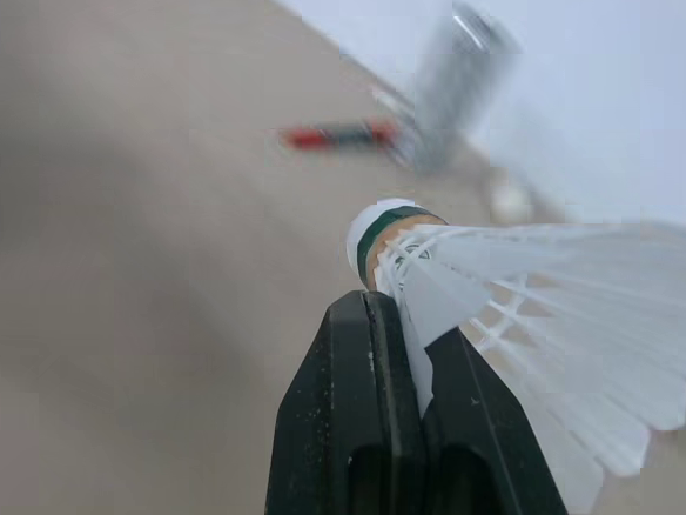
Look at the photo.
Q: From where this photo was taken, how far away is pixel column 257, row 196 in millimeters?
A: Depth: 327 mm.
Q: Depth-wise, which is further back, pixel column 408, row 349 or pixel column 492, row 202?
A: Pixel column 492, row 202 is further.
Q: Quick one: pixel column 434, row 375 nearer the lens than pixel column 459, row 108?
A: yes
